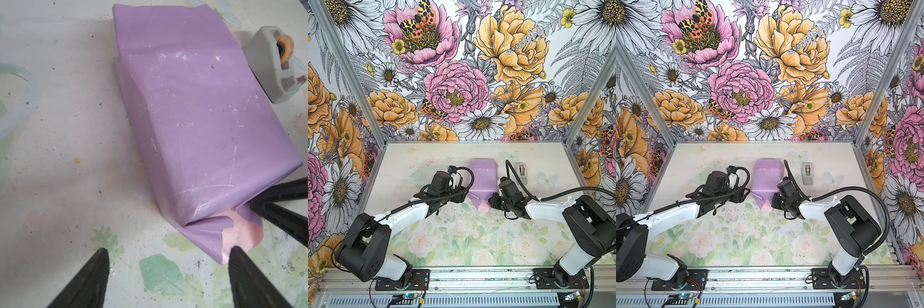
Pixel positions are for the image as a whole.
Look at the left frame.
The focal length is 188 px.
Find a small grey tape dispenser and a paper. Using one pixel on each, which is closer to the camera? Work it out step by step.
Small grey tape dispenser: pixel (273, 67), depth ≈ 31.0 cm
Paper: pixel (198, 122), depth ≈ 16.0 cm
Depths: 16.0 < 31.0
Answer: paper
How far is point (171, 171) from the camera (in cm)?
13.9
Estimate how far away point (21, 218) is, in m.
0.164
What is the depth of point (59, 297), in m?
0.065
